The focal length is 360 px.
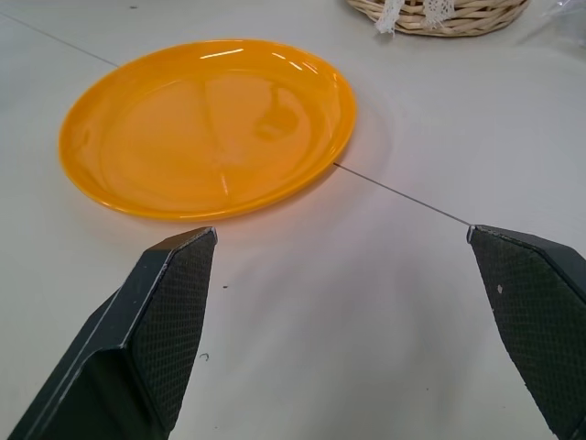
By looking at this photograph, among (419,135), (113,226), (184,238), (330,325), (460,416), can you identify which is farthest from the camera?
(419,135)

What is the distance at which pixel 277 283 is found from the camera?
183 mm

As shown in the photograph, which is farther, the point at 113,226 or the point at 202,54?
the point at 202,54

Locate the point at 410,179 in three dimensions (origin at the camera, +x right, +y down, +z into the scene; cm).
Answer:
(7.8, -2.6, 23.1)

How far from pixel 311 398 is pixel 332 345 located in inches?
0.97

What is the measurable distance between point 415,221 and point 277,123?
0.121 meters

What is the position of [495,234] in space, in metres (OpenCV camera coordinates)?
(0.053, 0.004, 0.091)

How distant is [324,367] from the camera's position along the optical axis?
0.155 metres

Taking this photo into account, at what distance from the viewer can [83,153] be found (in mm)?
243

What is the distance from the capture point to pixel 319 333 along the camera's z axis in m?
0.165

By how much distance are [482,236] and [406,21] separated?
321 millimetres

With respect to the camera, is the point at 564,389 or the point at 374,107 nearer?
the point at 564,389

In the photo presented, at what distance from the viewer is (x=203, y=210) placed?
0.643 ft

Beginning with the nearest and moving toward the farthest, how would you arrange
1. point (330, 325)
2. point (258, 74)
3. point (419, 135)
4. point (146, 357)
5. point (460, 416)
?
point (146, 357)
point (460, 416)
point (330, 325)
point (419, 135)
point (258, 74)

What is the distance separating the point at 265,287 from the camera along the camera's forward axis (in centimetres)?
18.2

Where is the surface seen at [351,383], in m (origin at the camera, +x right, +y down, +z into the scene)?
(0.026, 0.068, 0.149)

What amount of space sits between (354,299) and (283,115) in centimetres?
15.3

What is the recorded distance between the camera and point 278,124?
0.263 meters

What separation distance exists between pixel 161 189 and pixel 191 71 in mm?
142

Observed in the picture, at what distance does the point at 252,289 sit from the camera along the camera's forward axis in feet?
0.594

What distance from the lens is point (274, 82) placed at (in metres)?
0.295

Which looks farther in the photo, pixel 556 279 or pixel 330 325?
pixel 330 325

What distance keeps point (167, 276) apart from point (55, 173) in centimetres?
22.0
